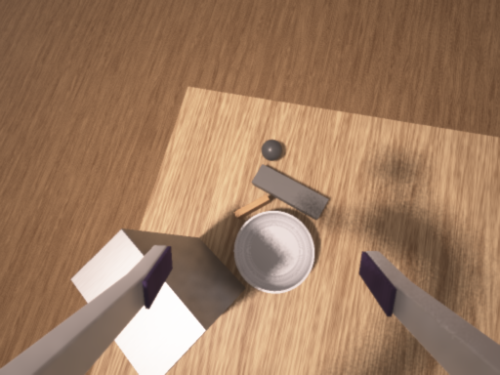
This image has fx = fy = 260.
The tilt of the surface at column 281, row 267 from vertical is 90°.
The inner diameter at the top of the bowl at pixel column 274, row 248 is 0.121 m.
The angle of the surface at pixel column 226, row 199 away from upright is 90°.
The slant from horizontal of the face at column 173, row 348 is 0°.
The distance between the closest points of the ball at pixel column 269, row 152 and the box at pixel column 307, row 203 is 0.013 m.
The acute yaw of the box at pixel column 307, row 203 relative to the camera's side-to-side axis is 31°.
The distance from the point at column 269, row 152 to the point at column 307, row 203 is 0.111 m.
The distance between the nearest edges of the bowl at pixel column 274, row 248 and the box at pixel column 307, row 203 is 0.022 m.
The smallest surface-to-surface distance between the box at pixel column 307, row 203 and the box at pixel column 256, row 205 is 0.007 m.
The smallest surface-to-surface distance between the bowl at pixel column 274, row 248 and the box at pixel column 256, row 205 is 0.015 m.
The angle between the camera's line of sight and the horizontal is 75°.
